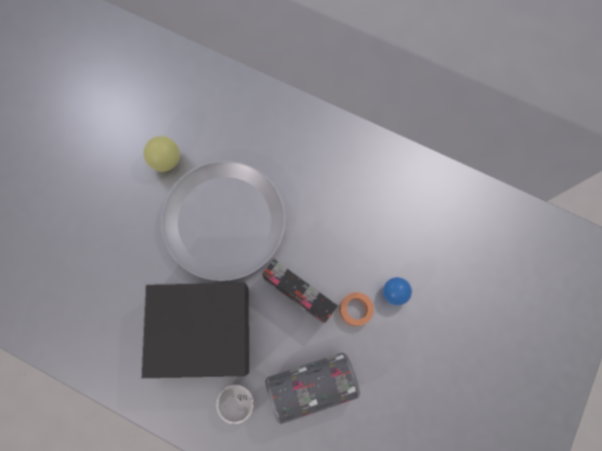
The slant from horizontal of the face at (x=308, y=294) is 0 degrees.
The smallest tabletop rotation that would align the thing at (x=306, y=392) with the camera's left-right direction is 18 degrees.
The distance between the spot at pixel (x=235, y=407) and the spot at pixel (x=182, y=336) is 14.1 cm.
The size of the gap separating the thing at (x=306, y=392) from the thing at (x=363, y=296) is 4.5 cm.
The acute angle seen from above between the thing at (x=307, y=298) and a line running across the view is 36 degrees.
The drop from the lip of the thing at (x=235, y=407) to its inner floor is 2.1 cm.
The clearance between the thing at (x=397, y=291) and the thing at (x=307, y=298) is 7.6 cm.
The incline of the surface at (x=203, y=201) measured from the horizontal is 0 degrees.
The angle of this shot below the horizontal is 76 degrees.
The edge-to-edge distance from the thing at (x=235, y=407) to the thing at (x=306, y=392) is 2.5 cm.
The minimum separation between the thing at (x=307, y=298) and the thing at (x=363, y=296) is 0.8 cm.
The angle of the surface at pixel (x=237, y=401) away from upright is 90 degrees.
